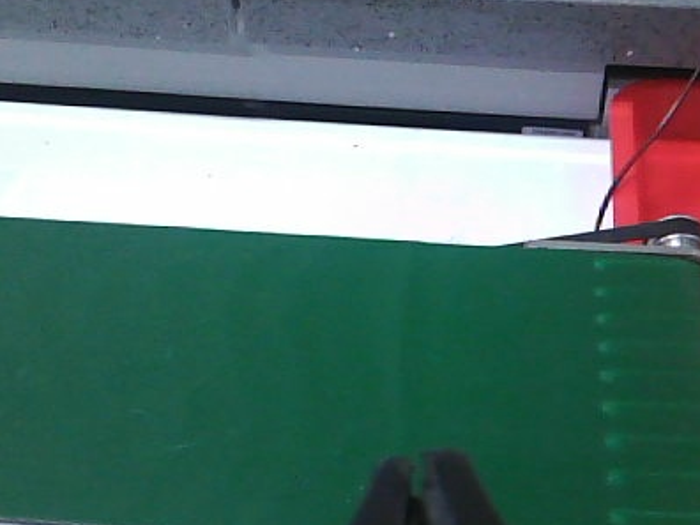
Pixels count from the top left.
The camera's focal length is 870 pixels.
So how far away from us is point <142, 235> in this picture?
About 39.3 centimetres.
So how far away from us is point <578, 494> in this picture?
Approximately 28.4 centimetres.
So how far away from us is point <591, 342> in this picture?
I'd say 33.1 centimetres.
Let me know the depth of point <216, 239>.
The camera is 38.8 centimetres from point <216, 239>.
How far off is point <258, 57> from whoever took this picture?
56.0 centimetres or so.
